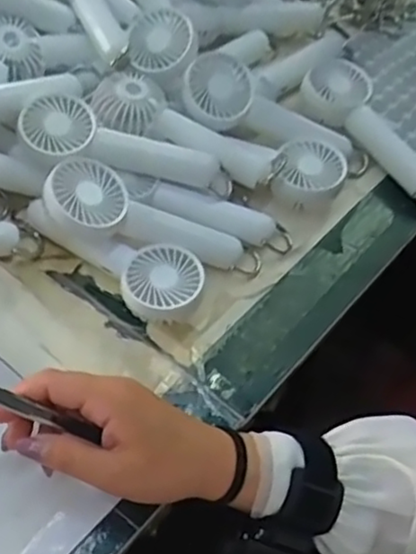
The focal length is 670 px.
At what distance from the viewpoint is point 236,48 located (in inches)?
25.81

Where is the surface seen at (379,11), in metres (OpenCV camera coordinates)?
(0.167, -0.259, 0.731)

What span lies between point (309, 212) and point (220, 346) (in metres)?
0.15

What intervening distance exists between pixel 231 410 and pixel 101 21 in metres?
0.33

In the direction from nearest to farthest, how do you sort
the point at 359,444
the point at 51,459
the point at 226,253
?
the point at 51,459, the point at 359,444, the point at 226,253

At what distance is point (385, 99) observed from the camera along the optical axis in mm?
658

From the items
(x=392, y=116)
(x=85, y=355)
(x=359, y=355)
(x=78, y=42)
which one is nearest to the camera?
(x=85, y=355)

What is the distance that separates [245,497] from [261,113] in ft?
1.02

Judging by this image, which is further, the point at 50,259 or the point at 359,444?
the point at 50,259

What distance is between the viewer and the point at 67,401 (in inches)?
14.45

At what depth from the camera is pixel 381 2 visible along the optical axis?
2.423 ft

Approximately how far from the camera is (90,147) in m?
0.50

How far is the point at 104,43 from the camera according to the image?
546mm

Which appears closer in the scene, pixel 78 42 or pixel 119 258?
pixel 119 258

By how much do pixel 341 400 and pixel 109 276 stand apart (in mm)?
410

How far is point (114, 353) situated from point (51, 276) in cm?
7.9

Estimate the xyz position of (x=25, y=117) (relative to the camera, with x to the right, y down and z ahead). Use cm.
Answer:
(-13.3, -11.5, 49.6)

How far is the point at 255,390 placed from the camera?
45.8 cm

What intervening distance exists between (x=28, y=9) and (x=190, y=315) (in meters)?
0.29

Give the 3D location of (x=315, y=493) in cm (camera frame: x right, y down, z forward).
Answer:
(6.4, 12.7, 38.9)

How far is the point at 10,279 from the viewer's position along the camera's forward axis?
0.48 m

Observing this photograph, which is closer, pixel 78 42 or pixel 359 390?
pixel 78 42

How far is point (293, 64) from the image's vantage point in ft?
2.06
